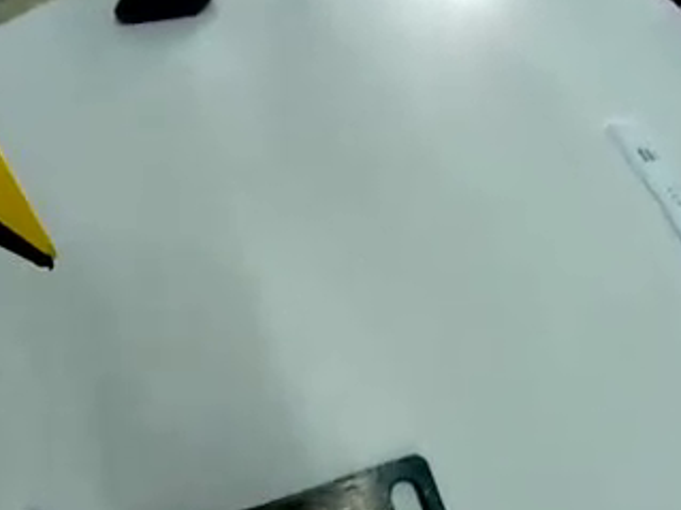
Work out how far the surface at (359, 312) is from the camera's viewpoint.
21.9 cm
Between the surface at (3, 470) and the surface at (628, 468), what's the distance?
32.7 cm
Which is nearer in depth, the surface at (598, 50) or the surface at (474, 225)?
the surface at (474, 225)
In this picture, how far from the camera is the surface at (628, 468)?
18.5 cm
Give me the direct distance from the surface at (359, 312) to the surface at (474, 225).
8.9 cm
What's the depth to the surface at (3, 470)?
16.3 cm
